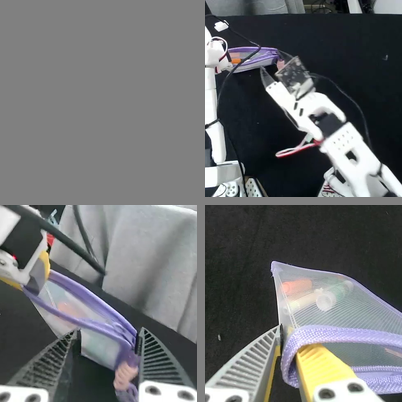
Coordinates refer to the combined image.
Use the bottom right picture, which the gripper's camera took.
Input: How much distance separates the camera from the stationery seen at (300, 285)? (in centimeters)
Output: Its depth is about 24.3cm.
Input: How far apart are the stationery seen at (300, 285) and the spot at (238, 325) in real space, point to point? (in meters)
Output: The distance is about 0.098m.
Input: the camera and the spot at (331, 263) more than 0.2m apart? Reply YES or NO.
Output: YES
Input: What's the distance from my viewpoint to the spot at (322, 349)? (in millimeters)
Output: Approximately 107mm.
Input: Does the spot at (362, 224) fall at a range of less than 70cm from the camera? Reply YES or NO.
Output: YES
